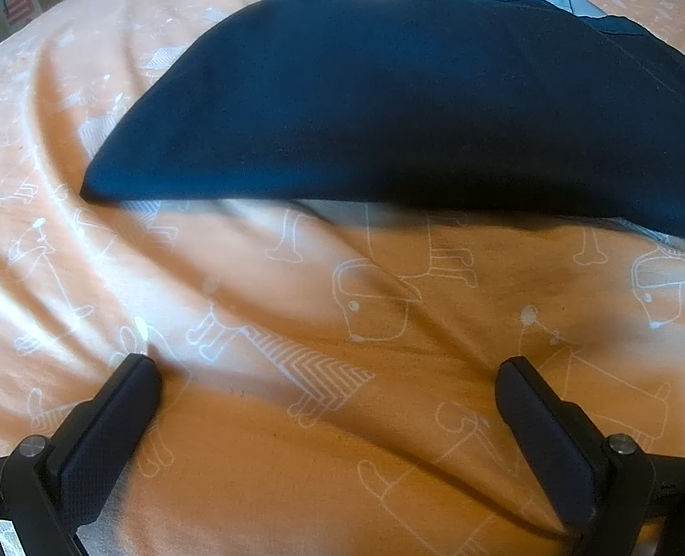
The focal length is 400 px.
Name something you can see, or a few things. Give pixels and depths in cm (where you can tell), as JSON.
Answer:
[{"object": "orange bedspread", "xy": [306, 348], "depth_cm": 9.3}, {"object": "navy blue garment", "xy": [461, 107]}]

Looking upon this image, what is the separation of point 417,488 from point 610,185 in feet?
0.37

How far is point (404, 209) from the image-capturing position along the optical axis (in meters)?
0.12

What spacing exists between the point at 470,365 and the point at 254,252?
65mm

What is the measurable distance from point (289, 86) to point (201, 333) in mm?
108

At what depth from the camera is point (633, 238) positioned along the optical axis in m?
0.11

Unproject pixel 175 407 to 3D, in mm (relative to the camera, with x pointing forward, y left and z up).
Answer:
(88, 40, -32)

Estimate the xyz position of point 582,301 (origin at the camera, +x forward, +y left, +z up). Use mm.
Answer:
(98, -67, -8)

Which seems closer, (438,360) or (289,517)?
(289,517)

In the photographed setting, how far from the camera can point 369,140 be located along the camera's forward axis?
0.13m

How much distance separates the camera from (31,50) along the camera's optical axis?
0.28m

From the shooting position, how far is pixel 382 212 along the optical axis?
120 millimetres

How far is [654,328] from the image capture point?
3.53 inches

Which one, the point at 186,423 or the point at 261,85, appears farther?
the point at 261,85

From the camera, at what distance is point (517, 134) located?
126 mm

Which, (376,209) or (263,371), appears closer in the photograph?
(263,371)

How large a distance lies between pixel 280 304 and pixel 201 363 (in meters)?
0.03

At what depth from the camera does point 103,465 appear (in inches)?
2.57
